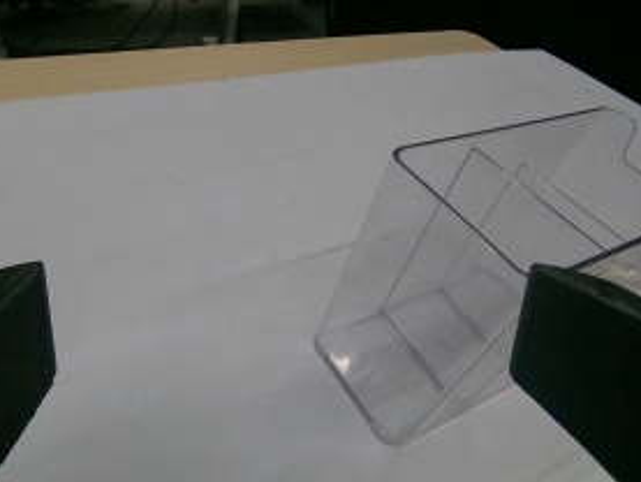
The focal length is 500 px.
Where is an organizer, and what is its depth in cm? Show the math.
Pixel: (500, 200)
Edges: (328, 363), (633, 132)
Apparent size = sqrt((633 - 328)^2 + (363 - 132)^2) = 383 px
Actual size ≈ 15.9 cm
Depth = focal length * actual size / apparent size = 500 * 15.9 / 383 = 20.8 cm
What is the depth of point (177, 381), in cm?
20.8
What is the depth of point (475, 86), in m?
0.45
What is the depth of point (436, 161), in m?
0.17
